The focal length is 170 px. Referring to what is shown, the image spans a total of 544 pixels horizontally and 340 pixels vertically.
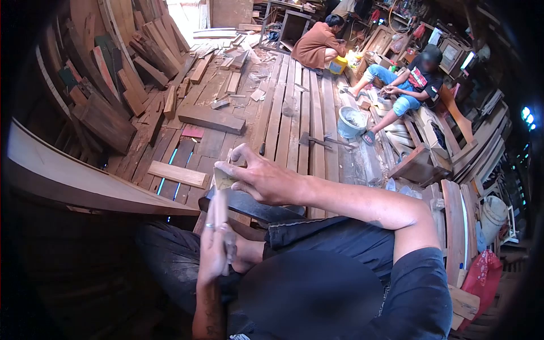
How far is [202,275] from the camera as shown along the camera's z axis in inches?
11.15

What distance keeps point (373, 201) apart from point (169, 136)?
4.584 feet

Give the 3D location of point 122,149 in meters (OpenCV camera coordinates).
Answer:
(-1.235, -0.154, 0.990)

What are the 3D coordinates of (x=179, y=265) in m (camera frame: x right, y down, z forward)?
(-0.259, 0.262, 0.363)

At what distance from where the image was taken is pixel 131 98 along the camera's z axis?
3.409 feet

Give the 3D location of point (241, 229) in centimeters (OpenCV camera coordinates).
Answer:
(-13.0, 23.0, 61.8)

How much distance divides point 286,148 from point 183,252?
922 millimetres

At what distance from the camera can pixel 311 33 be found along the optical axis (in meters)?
1.485

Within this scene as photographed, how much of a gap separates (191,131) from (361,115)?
1.490 meters

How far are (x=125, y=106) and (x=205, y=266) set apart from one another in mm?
1615

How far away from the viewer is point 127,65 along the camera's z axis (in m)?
0.915

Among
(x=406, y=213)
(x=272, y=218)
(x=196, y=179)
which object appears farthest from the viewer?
(x=196, y=179)

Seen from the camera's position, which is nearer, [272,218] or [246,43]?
[272,218]

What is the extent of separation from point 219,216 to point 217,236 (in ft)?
0.150

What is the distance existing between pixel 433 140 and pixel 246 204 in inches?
59.08

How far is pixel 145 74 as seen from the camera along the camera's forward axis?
4.232ft

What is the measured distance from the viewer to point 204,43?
6.153 ft

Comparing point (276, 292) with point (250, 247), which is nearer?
point (276, 292)

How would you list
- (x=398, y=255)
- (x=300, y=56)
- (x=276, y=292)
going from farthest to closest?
1. (x=300, y=56)
2. (x=276, y=292)
3. (x=398, y=255)

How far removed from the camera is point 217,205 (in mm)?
338

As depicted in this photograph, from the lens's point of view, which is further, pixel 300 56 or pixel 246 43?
pixel 246 43

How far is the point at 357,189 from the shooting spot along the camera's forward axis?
0.904 feet

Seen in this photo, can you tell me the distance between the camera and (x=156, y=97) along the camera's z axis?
4.238 feet
